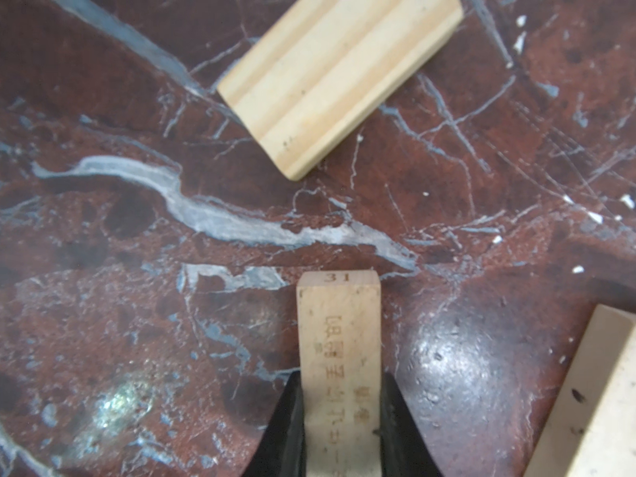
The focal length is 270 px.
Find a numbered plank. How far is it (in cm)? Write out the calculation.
Pixel: (339, 297)
Edges: (301, 374), (380, 373)
Span in pixels = √((380 - 301)² + (374 - 373)²) = 79 px
True span ≈ 2.4 cm
Depth = focal length × true span / span in pixels = 270 × 2.4 / 79 = 8.2 cm
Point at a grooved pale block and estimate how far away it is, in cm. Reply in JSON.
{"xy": [339, 52], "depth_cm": 6.8}
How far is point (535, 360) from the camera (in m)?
0.098
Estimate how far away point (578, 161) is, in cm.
8.7
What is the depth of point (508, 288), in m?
0.094
